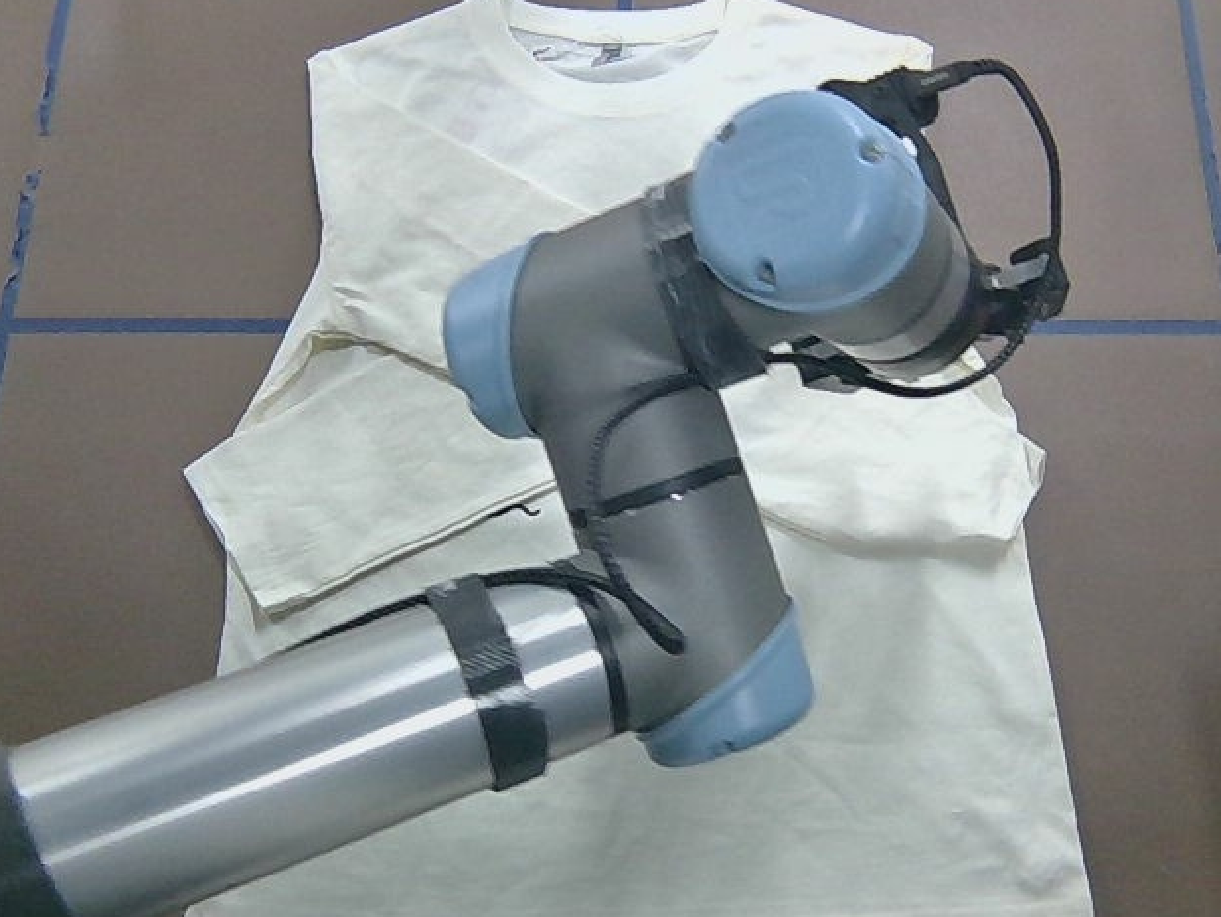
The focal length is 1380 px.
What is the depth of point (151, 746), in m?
0.471
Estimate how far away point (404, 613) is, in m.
0.519
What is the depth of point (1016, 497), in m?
0.848
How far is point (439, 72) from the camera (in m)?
0.965
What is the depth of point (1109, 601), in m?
0.834
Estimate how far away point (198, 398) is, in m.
0.882
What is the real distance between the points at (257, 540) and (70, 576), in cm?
11.5
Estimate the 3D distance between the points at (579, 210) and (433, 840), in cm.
41.9
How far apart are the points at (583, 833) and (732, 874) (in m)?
0.087
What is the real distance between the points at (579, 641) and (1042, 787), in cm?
39.1
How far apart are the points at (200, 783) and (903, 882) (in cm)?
44.1
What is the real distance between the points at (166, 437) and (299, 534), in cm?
11.1
